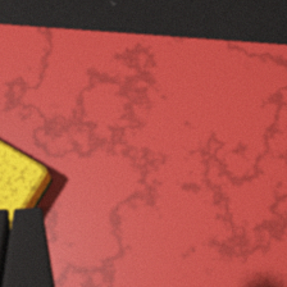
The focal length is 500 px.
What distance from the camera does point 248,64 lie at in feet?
1.12

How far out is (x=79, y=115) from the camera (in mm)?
329

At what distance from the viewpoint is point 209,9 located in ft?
1.17

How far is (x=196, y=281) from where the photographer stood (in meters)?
0.30

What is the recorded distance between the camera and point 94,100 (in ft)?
1.09

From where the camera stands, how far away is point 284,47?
34.6 cm

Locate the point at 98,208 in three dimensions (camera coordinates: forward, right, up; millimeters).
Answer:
(310, -28, -40)

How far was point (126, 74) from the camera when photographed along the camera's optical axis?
13.33 inches

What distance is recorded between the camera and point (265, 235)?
30.7 centimetres

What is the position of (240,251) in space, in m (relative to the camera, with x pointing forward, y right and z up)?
(0.304, 0.055, -0.063)

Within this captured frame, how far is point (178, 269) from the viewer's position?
30.0 centimetres
